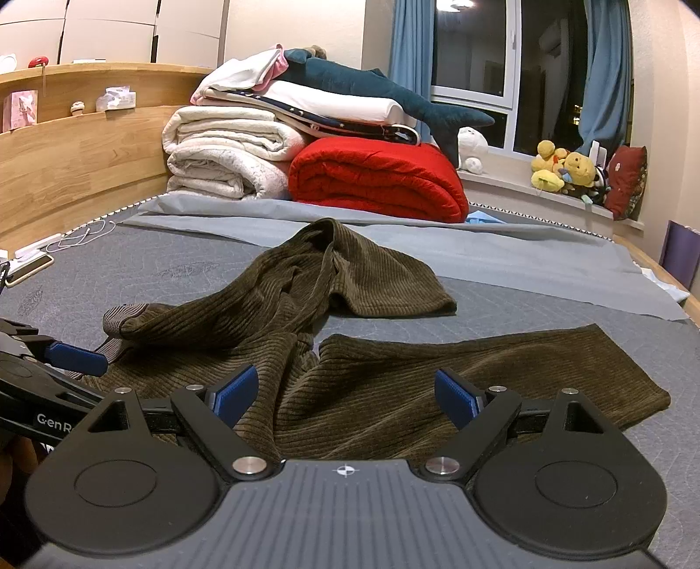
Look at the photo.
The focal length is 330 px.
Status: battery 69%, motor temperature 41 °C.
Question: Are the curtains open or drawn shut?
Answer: The curtains are open.

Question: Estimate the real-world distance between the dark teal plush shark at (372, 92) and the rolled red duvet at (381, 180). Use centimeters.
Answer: 39.6 cm

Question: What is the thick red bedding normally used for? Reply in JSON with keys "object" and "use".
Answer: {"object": "thick red bedding", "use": "keeping warm in bed"}

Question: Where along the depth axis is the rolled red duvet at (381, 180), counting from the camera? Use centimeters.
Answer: 92.3 cm

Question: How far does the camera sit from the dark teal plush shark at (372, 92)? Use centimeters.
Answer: 101.3 cm

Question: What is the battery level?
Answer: The battery level is 69%.

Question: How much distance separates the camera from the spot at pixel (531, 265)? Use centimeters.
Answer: 76.5 cm

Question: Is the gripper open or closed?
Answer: The gripper is open.

